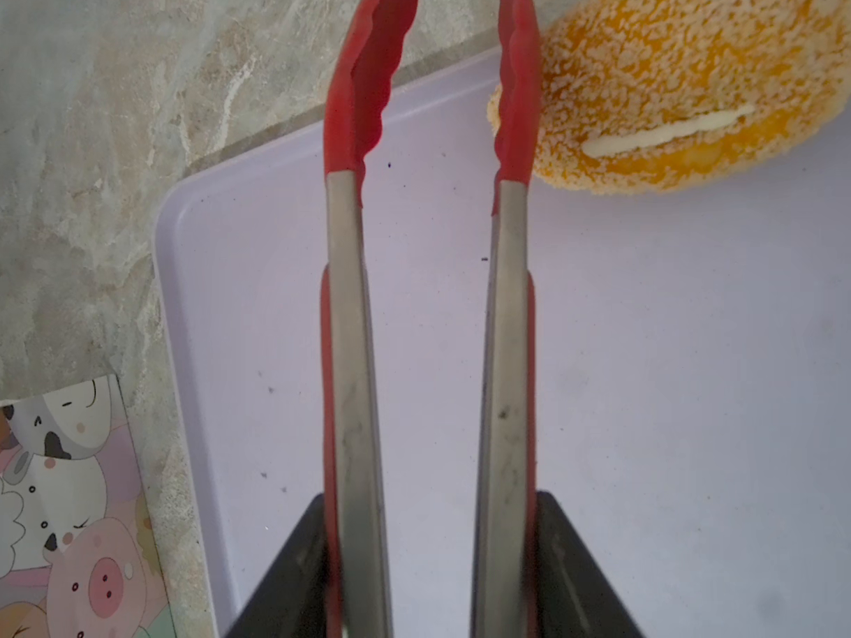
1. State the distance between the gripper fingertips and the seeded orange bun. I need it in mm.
125
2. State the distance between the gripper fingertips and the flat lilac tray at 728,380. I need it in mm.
134
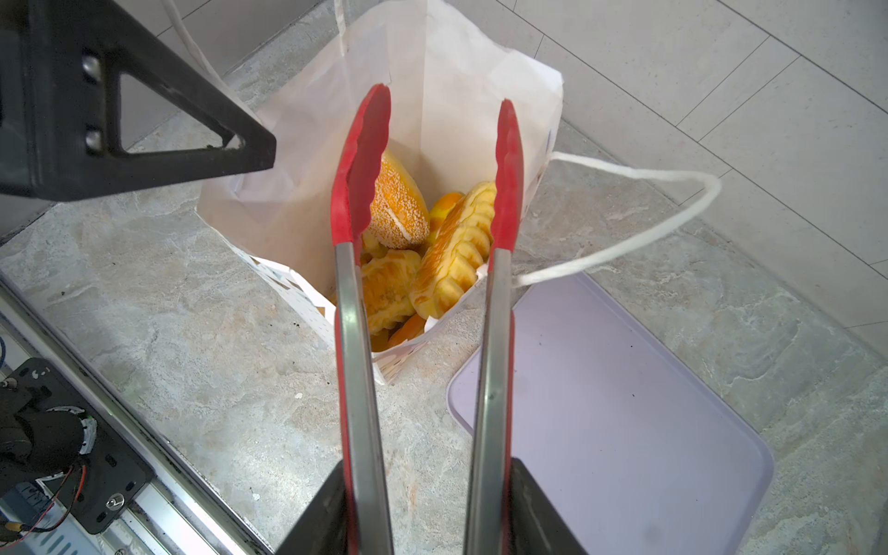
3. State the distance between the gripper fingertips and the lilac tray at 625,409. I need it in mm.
425
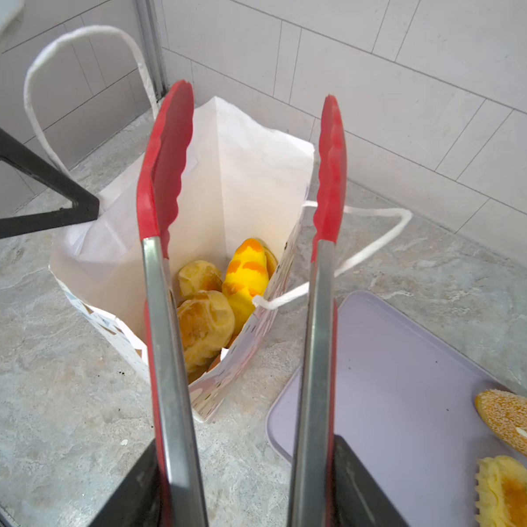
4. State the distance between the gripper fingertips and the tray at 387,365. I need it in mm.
405
